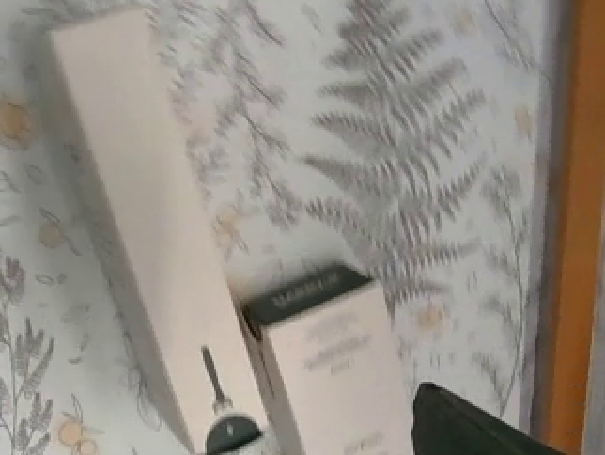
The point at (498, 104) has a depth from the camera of 380mm.
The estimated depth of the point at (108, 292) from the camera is 311mm.
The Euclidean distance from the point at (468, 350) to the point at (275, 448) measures 116mm.
